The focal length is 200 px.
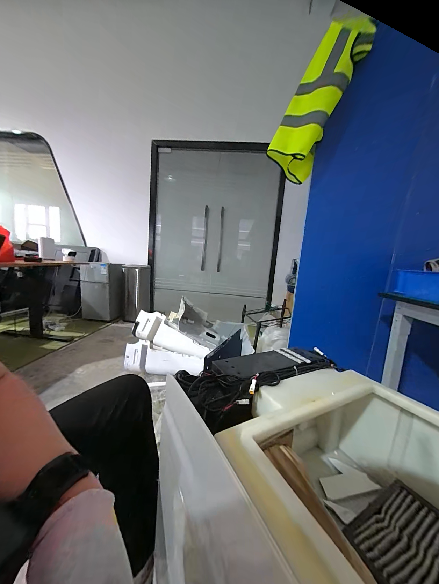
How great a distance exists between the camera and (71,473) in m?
0.207

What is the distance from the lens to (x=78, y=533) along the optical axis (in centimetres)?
16.3

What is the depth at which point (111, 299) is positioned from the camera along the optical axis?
2.432 meters

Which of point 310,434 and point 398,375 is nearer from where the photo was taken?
point 310,434

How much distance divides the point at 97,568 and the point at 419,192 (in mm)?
1358

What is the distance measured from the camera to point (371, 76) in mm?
654

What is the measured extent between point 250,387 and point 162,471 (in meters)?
0.270

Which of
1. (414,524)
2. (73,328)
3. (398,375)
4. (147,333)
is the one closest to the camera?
(414,524)

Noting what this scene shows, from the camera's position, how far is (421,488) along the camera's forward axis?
0.369 meters

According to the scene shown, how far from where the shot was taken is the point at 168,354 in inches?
46.81

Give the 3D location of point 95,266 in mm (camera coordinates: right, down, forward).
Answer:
(-1355, -282, 2225)

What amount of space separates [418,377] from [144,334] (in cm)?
130.9

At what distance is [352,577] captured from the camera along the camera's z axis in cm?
15.1

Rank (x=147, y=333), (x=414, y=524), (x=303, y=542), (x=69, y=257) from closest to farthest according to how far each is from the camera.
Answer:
(x=303, y=542) < (x=414, y=524) < (x=147, y=333) < (x=69, y=257)

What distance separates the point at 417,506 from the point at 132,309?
2.548m

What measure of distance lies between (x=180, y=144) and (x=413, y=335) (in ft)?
8.378

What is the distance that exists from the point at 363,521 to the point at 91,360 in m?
1.837

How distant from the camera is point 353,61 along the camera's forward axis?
2.441 ft

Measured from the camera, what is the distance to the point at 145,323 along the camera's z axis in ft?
4.083

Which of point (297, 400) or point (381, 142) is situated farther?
point (381, 142)

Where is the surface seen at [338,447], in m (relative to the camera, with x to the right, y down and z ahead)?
(0.295, 0.387, 0.505)

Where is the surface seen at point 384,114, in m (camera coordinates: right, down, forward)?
(0.602, -0.648, 0.741)
